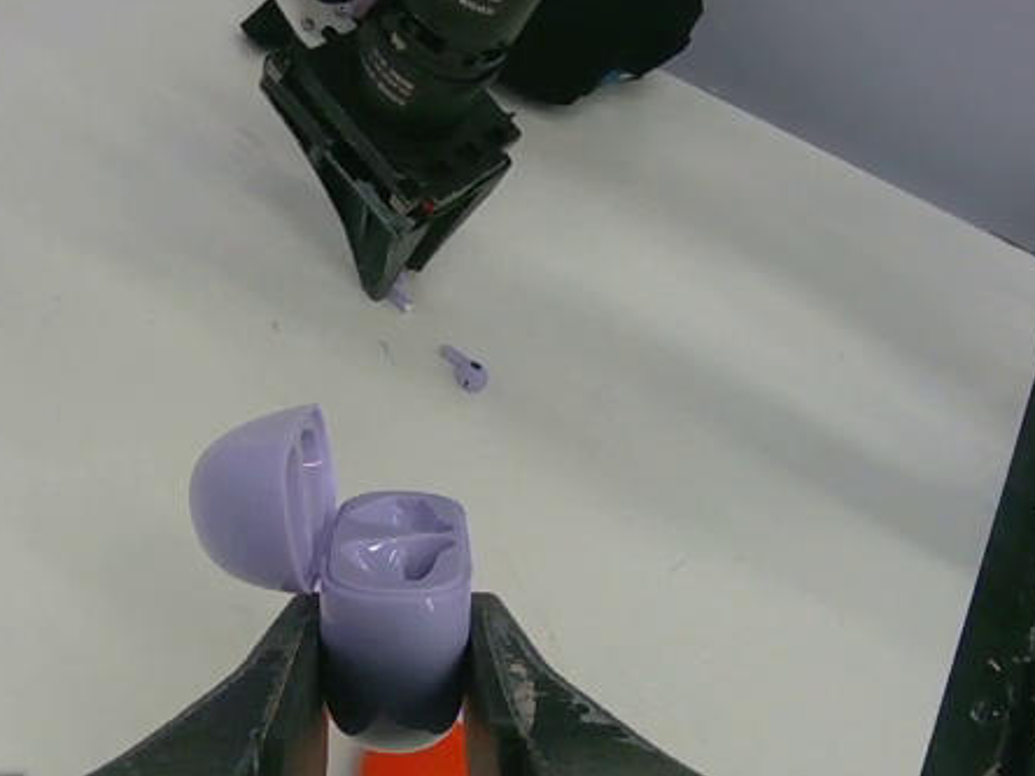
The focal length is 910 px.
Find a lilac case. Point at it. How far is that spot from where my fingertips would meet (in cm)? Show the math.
Where the fingertips would meet: at (396, 612), depth ≈ 14.9 cm
Lilac case: at (388, 565), depth ≈ 11.9 cm
Ahead = object depth - fingertip depth = 11.9 - 14.9 = -3.0 cm
Right of the fingertips ≈ -0.1 cm
Down from the fingertips ≈ -1.0 cm
Straight-line distance = √(ahead² + right² + down²) = √((-3.0)² + (-0.1)² + (-1.0)²) = 3.2 cm
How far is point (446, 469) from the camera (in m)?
0.431
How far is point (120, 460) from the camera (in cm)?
40.5
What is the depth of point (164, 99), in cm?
55.1
